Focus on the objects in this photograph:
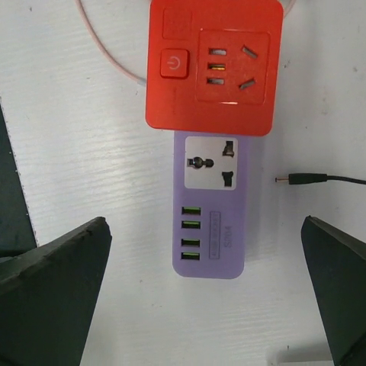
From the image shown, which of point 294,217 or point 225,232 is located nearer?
point 225,232

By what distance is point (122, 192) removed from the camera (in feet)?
0.823

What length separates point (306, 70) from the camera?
8.70 inches

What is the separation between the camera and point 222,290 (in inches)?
9.78

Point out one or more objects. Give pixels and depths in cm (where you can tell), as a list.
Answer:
- cube (213, 69): 15.2 cm
- loose black barrel-plug cable (297, 180)

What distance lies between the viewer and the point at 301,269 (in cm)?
23.7

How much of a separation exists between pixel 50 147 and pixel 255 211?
0.525 feet

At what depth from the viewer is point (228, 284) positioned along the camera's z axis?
0.247 m

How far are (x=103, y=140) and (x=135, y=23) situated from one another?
85 mm

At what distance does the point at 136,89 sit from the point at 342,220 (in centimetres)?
17.7

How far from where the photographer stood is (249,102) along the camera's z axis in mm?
152

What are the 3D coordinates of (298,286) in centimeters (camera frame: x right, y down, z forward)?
(8.7, 7.8, 23.9)

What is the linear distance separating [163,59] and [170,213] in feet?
0.406

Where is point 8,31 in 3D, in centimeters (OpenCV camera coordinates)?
(-12.6, -11.0, 24.9)

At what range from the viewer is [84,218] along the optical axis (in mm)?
258

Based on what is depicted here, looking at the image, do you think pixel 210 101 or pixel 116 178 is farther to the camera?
pixel 116 178

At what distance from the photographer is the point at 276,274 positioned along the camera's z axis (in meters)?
0.241
